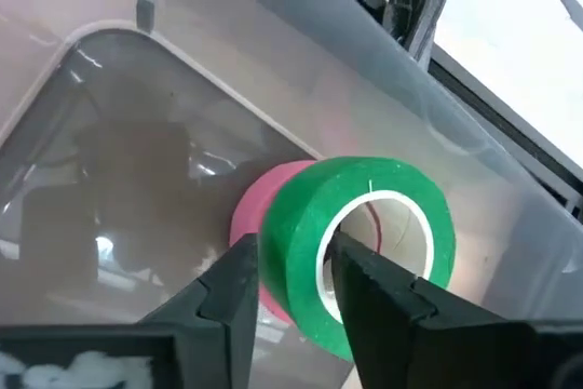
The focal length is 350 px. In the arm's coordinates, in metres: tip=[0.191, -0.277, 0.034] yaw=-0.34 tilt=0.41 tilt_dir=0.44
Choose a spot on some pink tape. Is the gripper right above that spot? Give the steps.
Pink tape: at (247, 216)
Going straight down, the gripper lands at: (302, 254)
Gap right in the image ≈ -0.009 m
Gap up in the image ≈ 0.007 m
Image right, in the arm's axes = (cos(yaw), sin(yaw)) = (cos(-0.34), sin(-0.34)) = (0.943, -0.333)
Image up, in the arm's axes = (-sin(yaw), cos(yaw)) = (0.333, 0.943)
Move = gap right * image right + gap up * image up = -0.009 * (0.943, -0.333) + 0.007 * (0.333, 0.943) = (-0.006, 0.010) m
Goal = tip + move = (0.191, -0.277) + (-0.006, 0.010) = (0.185, -0.267) m
Distance to move = sqrt((-0.006)^2 + 0.010^2) = 0.012 m
Lined up (within 0.02 m)? 0.012 < 0.02, so yes
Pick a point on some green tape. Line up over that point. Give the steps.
Green tape: at (401, 189)
Going straight down, the gripper lands at: (302, 254)
Gap right in the image ≈ 0.029 m
Gap up in the image ≈ 0.021 m
Image right, in the arm's axes = (cos(yaw), sin(yaw)) = (cos(-0.34), sin(-0.34)) = (0.943, -0.333)
Image up, in the arm's axes = (-sin(yaw), cos(yaw)) = (0.333, 0.943)
Move = gap right * image right + gap up * image up = 0.029 * (0.943, -0.333) + 0.021 * (0.333, 0.943) = (0.034, 0.010) m
Goal = tip + move = (0.191, -0.277) + (0.034, 0.010) = (0.225, -0.267) m
Distance to move = sqrt(0.034^2 + 0.010^2) = 0.035 m
Lined up before the move (within 0.02 m)? 0.035 >= 0.02, so no
